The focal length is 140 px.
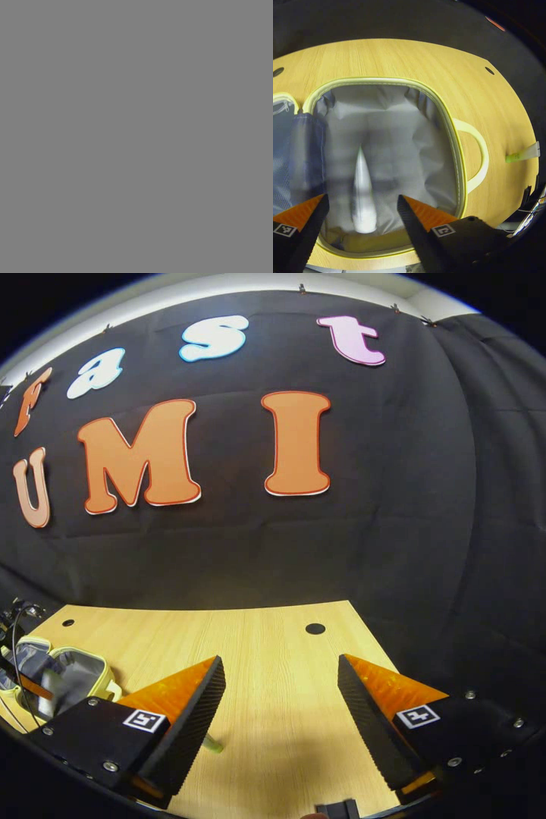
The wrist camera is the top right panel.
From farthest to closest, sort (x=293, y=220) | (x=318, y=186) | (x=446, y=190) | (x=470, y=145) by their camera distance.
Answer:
(x=470, y=145) → (x=446, y=190) → (x=318, y=186) → (x=293, y=220)

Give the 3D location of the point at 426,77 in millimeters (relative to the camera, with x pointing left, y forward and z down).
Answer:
(-60, 340, -181)

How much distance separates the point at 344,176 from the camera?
18.6cm

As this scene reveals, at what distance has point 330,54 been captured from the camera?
0.967 feet

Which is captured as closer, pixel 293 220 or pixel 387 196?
pixel 293 220

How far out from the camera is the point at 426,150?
24.7 centimetres

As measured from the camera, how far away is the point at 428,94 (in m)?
0.23

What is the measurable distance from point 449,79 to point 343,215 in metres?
0.45

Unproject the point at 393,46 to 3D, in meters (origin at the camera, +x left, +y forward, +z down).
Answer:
(0.019, 0.372, -0.356)

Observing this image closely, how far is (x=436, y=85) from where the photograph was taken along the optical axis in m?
0.34

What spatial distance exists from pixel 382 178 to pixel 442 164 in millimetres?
107

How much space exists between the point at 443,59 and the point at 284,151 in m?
0.55

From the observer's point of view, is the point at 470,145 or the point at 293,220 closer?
the point at 293,220

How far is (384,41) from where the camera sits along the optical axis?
0.38m

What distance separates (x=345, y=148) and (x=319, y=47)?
0.45 metres

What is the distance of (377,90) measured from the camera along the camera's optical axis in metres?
0.22

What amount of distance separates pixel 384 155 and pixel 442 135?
0.11 metres

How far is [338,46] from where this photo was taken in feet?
1.04

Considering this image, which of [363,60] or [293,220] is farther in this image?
[363,60]

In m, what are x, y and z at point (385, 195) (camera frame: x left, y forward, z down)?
(0.033, 0.201, 0.111)

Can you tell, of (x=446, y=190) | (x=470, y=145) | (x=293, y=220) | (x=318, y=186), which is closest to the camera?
(x=293, y=220)

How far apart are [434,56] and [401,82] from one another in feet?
1.01

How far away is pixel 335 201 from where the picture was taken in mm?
162
